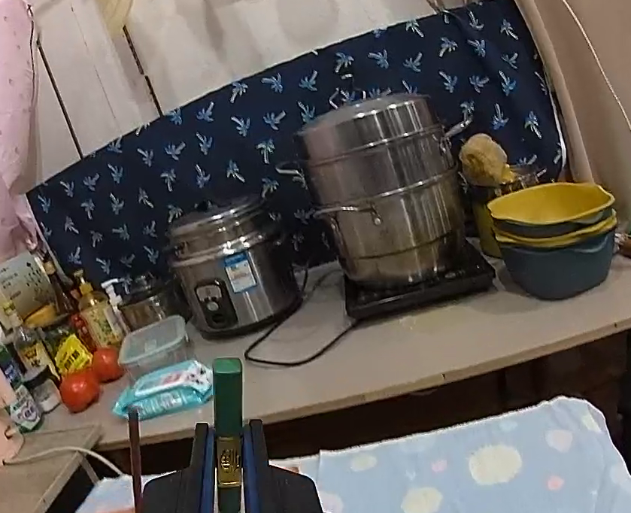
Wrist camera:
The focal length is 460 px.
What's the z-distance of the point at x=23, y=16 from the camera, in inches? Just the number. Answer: 42.5
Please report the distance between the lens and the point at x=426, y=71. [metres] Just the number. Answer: 1.064
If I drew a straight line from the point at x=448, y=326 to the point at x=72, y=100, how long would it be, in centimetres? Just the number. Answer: 119.9
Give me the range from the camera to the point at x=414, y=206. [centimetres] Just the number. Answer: 78.0
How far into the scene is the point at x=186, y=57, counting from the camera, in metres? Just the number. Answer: 1.179
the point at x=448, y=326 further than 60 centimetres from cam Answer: yes
